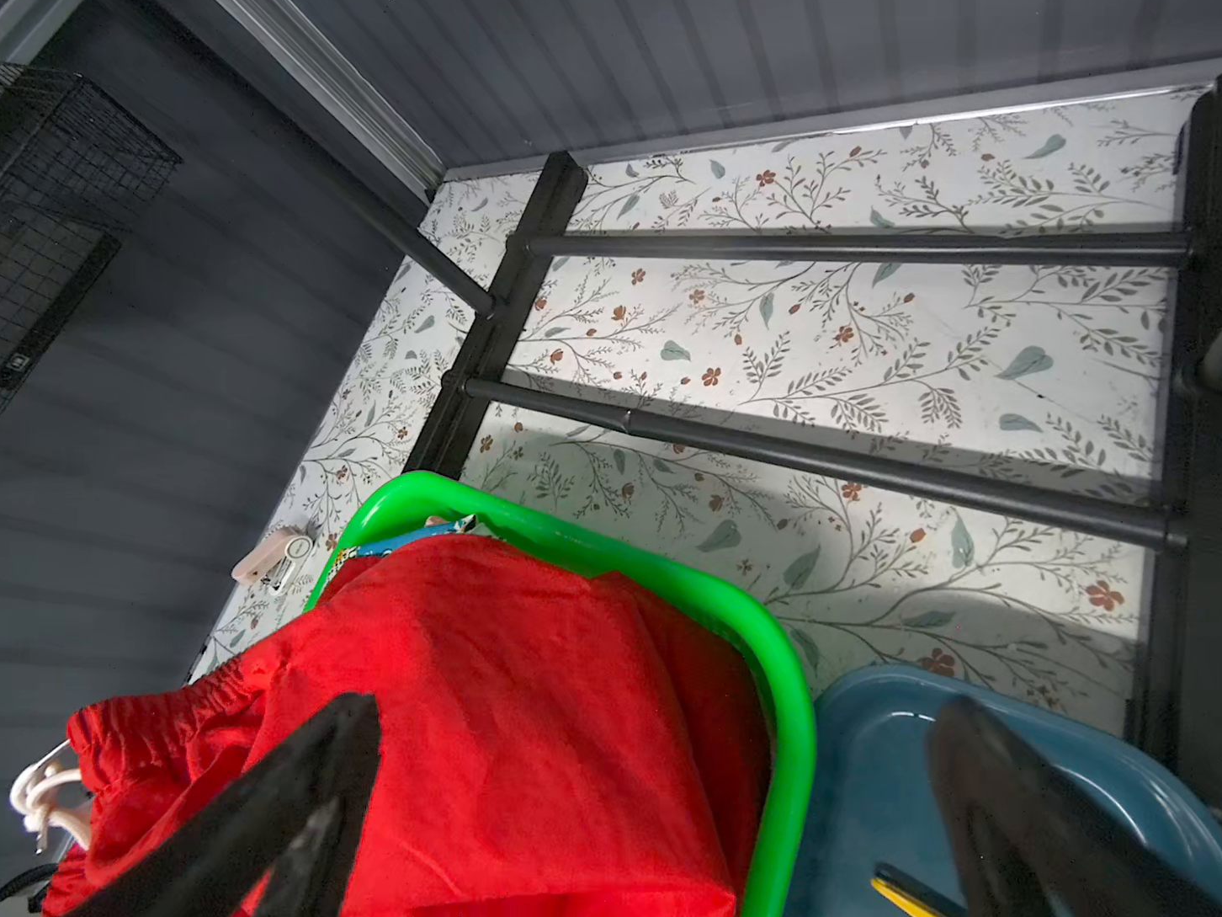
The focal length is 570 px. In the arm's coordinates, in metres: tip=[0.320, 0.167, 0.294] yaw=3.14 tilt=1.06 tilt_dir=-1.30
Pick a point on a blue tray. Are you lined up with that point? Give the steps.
Blue tray: pixel (873, 765)
Going straight down, the gripper lands at: (880, 756)
Error right in the picture ≈ -0.004 m
Error up in the picture ≈ -0.004 m
Picture right, in the arm's axes = (cos(yaw), sin(yaw)) = (cos(3.14), sin(3.14)) = (-1.000, 0.002)
Picture up, in the arm's axes = (-sin(yaw), cos(yaw)) = (-0.002, -1.000)
Move = error right × picture right + error up × picture up = -0.004 × (-1.000, 0.002) + (-0.004) × (-0.002, -1.000) = (0.004, 0.004) m
Goal = tip + move = (0.320, 0.167) + (0.004, 0.004) = (0.324, 0.171) m
Distance to move = √(0.004² + 0.004²) = 0.006 m
Lined up (within 0.02 m)? 0.006 < 0.02, so yes
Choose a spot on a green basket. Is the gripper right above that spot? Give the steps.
Green basket: pixel (786, 738)
Going straight down, the gripper lands at: (880, 756)
Error right in the picture ≈ -0.027 m
Error up in the picture ≈ 0.005 m
Picture right, in the arm's axes = (cos(yaw), sin(yaw)) = (cos(3.14), sin(3.14)) = (-1.000, 0.002)
Picture up, in the arm's axes = (-sin(yaw), cos(yaw)) = (-0.002, -1.000)
Move = error right × picture right + error up × picture up = -0.027 × (-1.000, 0.002) + 0.005 × (-0.002, -1.000) = (0.027, -0.005) m
Goal = tip + move = (0.320, 0.167) + (0.027, -0.005) = (0.347, 0.162) m
Distance to move = √(0.027² + (-0.005)²) = 0.027 m
Lined up (within 0.02 m)? 0.027 ≥ 0.02, so no
